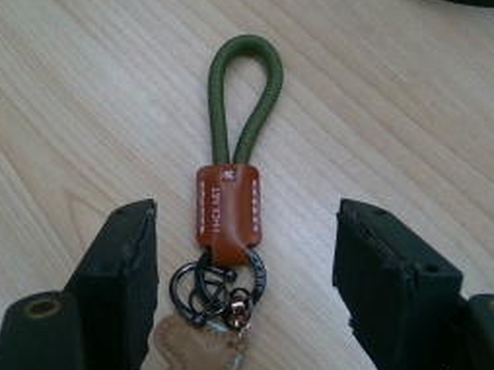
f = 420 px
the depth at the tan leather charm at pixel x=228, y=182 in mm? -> 166 mm
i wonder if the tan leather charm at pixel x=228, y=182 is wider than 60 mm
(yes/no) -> No
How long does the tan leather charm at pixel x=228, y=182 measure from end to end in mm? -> 40 mm
